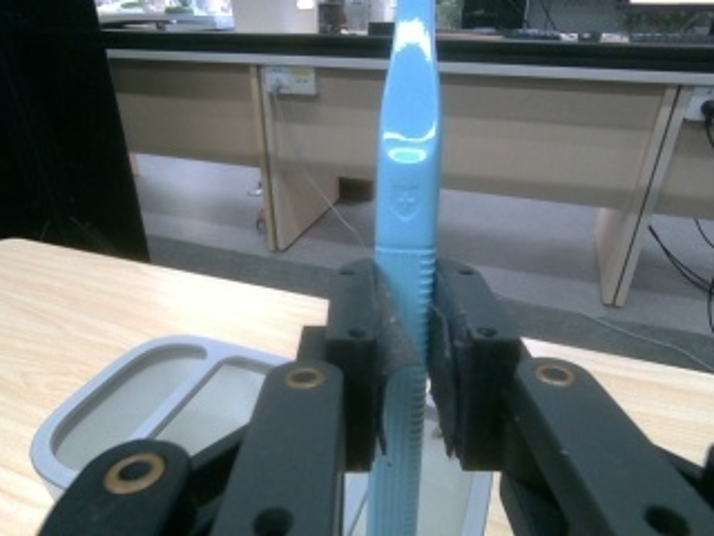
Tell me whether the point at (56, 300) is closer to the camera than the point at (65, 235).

yes

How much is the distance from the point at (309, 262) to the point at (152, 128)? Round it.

2 ft

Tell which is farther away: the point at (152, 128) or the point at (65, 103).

the point at (152, 128)

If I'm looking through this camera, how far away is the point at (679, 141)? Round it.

4 ft

